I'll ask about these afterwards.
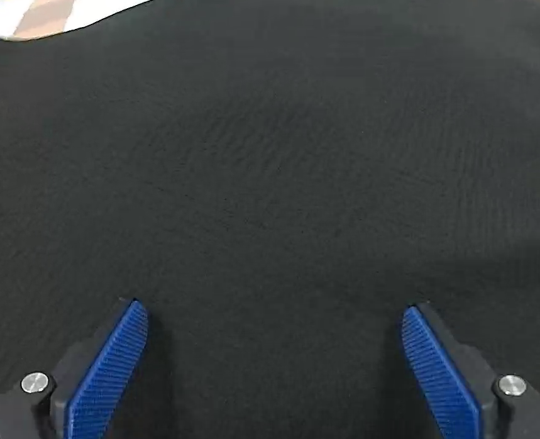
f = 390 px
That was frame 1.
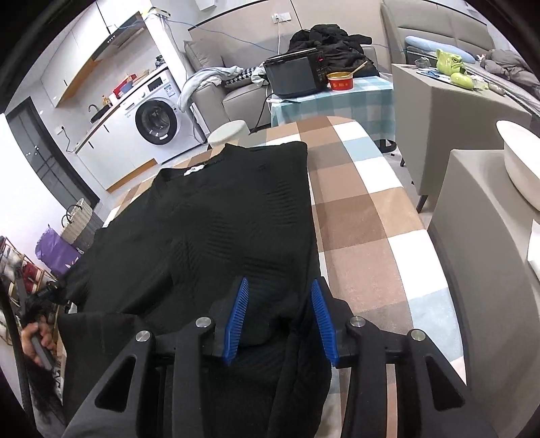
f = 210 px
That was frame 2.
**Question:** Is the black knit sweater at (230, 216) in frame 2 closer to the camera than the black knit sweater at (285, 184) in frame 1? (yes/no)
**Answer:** No

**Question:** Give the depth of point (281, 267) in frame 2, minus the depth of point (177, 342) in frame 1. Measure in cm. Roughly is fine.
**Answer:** 8 centimeters

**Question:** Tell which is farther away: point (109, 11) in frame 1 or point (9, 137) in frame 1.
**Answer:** Point (109, 11) in frame 1

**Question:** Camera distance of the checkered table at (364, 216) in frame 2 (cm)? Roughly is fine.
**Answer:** 23 centimeters

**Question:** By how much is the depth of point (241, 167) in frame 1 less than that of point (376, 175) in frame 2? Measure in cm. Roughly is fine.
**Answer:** 10 centimeters

